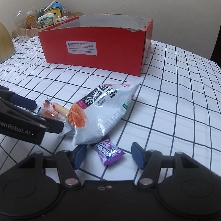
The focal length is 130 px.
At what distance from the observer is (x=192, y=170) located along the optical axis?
0.057 meters

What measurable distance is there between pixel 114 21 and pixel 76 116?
378mm

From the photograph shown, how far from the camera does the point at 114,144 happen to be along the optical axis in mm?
167

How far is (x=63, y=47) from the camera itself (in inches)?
10.65

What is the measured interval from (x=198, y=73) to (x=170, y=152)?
27.8cm

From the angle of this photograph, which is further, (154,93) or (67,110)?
(154,93)

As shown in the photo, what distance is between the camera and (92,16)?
0.362 m

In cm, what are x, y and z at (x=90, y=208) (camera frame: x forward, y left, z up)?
(3.9, 0.8, -3.9)

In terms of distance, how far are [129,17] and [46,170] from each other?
0.454 meters

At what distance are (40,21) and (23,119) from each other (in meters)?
1.030

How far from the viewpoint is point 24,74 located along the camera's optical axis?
0.996ft

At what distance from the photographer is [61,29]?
0.227 metres

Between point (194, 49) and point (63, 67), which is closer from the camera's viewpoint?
point (63, 67)

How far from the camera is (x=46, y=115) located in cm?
19.4

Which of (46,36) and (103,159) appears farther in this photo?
(46,36)

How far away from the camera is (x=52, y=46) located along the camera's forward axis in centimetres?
27.8

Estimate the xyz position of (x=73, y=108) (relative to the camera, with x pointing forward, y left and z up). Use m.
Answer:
(0.162, 0.048, 0.003)

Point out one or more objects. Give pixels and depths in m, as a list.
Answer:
- purple candy (108, 150): 0.150 m
- silver bag (105, 110): 0.171 m
